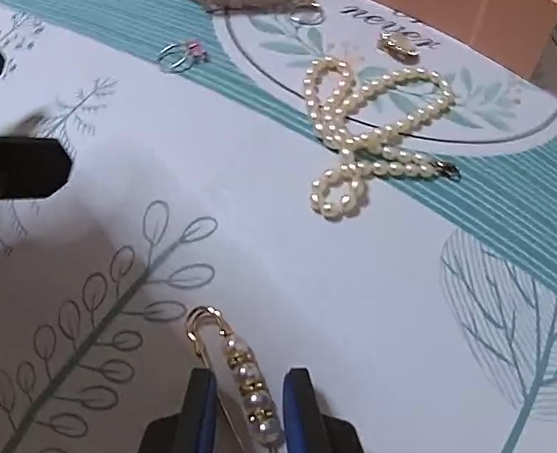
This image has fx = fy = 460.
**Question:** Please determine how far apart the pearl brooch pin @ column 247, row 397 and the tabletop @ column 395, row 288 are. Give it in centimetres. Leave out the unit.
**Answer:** 5.9

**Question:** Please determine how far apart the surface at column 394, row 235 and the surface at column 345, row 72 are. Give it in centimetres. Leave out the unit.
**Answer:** 8.0

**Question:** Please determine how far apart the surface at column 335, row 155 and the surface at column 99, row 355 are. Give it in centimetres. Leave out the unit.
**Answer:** 11.1

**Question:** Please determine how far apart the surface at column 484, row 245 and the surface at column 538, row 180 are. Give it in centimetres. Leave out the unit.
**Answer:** 4.7

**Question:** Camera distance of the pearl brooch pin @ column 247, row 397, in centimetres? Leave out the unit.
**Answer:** 12.6

